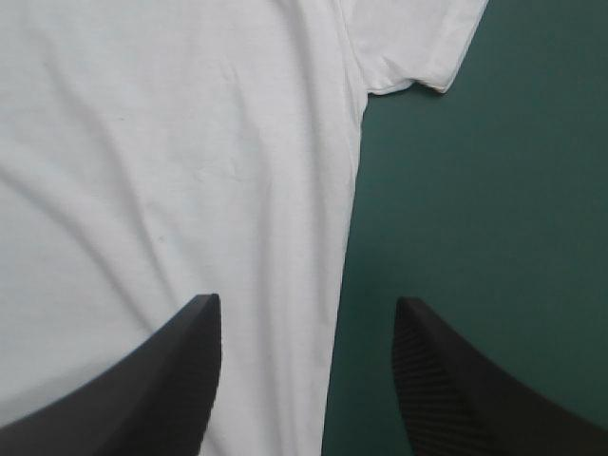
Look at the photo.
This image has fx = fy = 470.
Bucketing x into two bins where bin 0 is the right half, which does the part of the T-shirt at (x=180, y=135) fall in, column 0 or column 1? column 1
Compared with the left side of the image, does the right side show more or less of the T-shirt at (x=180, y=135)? less
